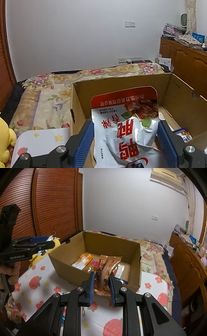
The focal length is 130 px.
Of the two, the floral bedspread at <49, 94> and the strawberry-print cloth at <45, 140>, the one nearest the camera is the strawberry-print cloth.
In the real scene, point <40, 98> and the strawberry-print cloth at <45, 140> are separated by 26.7 inches, point to point.
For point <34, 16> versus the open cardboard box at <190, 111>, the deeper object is point <34, 16>.
